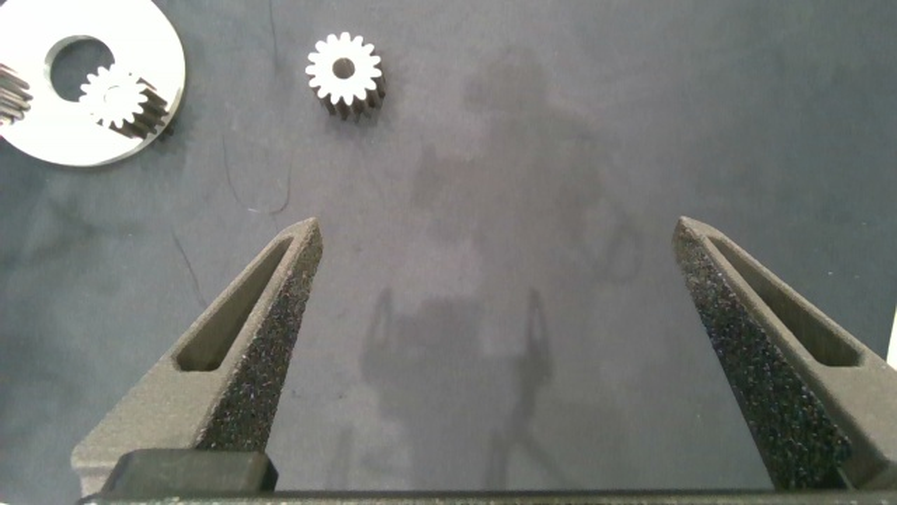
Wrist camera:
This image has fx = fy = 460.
Question: What's the distance from my viewpoint to the larger gear at 346,83? In centimeters, please.
Answer: Close to 30 centimeters.

Question: The larger gear at 346,83 — how wide is it in reality? In centimeters, please.
Answer: roughly 5 centimeters

Question: Guess how far the smaller gear at 122,103 is from the lens. In centimeters, please.
Answer: Roughly 29 centimeters.

